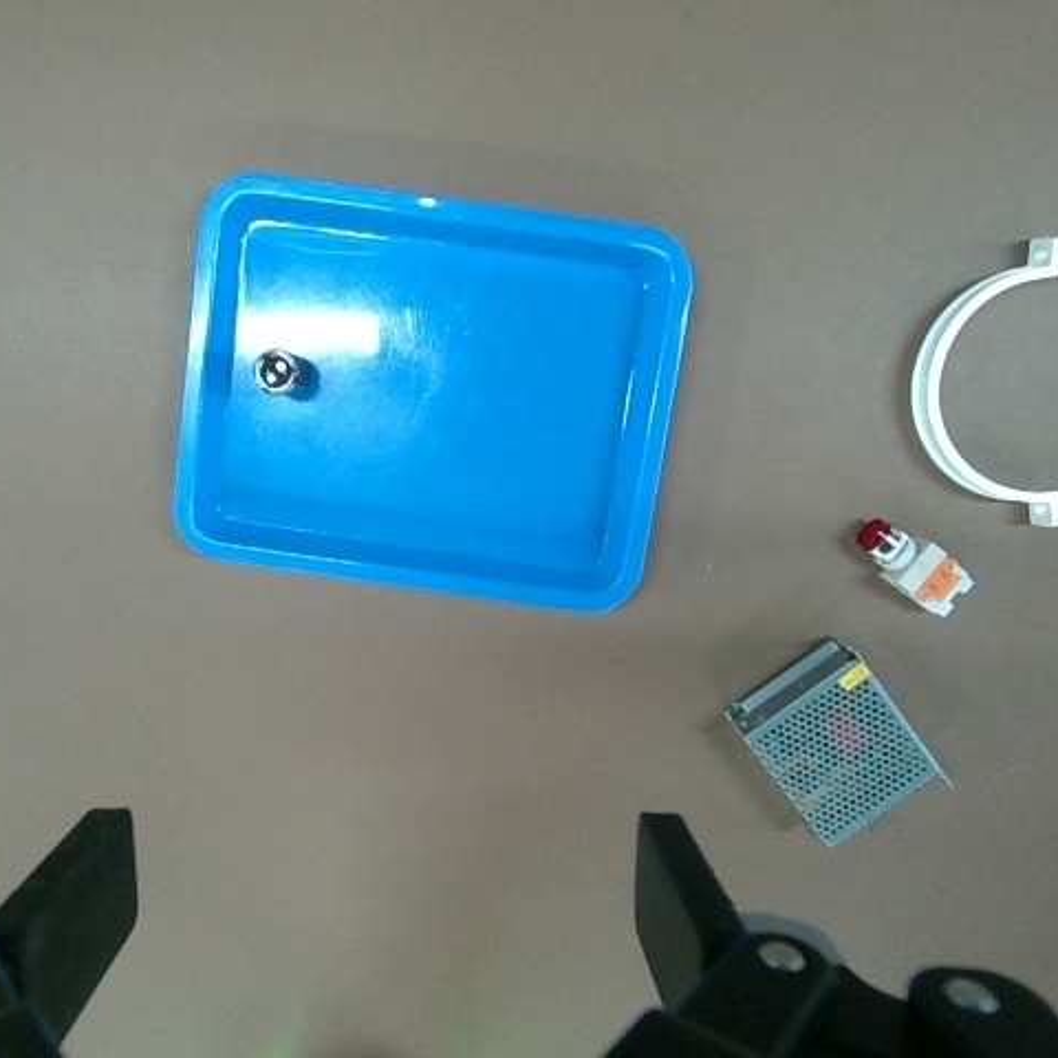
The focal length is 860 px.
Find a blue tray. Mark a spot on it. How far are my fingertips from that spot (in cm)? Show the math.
Where the fingertips would meet: at (385, 861), depth ≈ 16.4 cm
Blue tray: at (483, 353), depth ≈ 60.7 cm
Forward = object depth - fingertip depth = 60.7 - 16.4 = 44.3 cm
Right of the fingertips ≈ 4.2 cm
Down from the fingertips ≈ -19.3 cm
Total distance = √(forward² + right² + down²) = √(44.3² + 4.2² + (-19.3)²) = 48.5 cm
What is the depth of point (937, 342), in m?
0.586
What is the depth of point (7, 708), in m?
0.654
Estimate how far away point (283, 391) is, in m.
0.565
